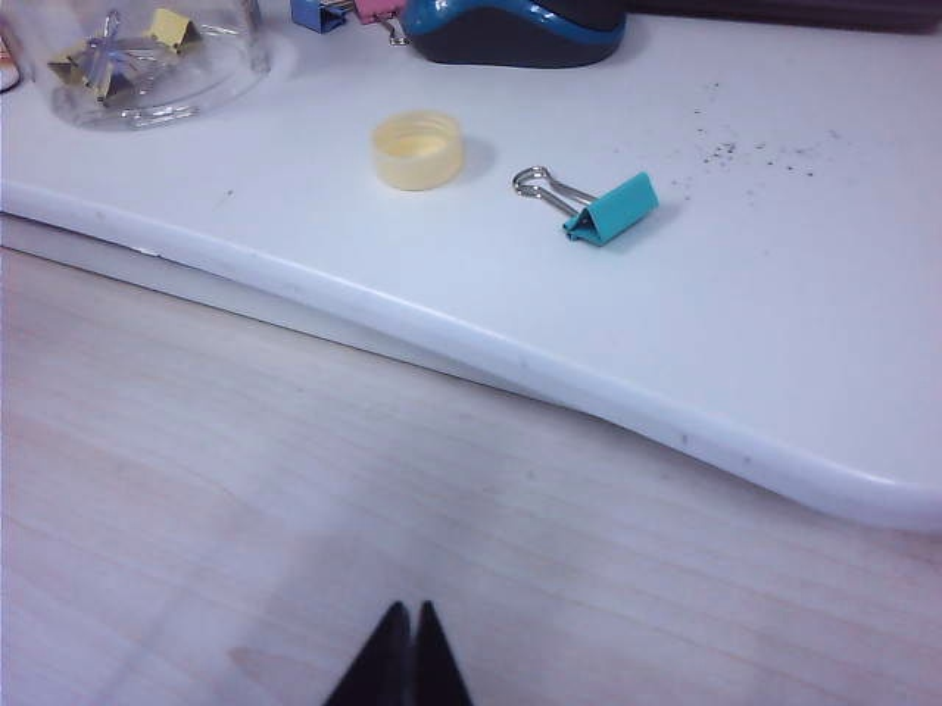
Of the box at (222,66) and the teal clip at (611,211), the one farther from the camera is the box.
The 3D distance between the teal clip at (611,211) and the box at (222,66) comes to 18 cm.
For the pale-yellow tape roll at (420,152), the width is 3 cm.
